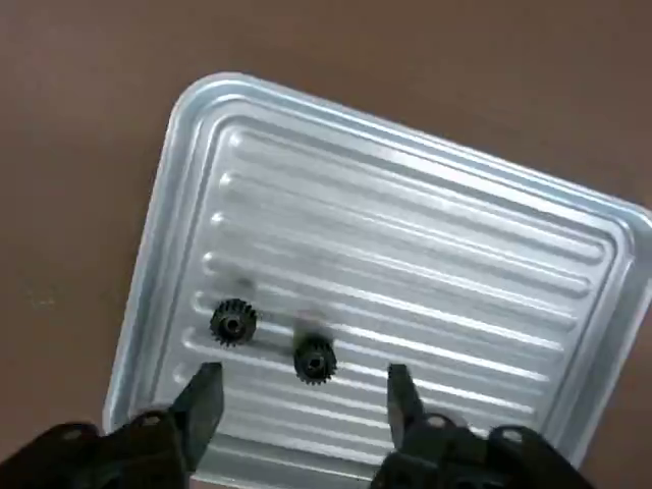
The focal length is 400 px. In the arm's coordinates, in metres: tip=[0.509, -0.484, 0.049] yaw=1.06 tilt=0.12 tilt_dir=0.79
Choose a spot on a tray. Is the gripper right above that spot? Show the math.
Tray: pixel (428, 255)
Where the gripper would land: (302, 334)
Error right in the image ≈ 0.065 m
Error up in the image ≈ 0.040 m
Image right, in the arm's axes = (cos(yaw), sin(yaw)) = (cos(1.06), sin(1.06)) = (0.489, 0.872)
Image up, in the arm's axes = (-sin(yaw), cos(yaw)) = (-0.872, 0.489)
Move = error right × image right + error up × image up = 0.065 × (0.489, 0.872) + 0.040 × (-0.872, 0.489) = (-0.003, 0.076) m
New position = tip + move = (0.509, -0.484) + (-0.003, 0.076) = (0.506, -0.408) m
Distance to move = √((-0.003)² + 0.076²) = 0.076 m
Lined up (within 0.02 m)? 0.076 ≥ 0.02, so no
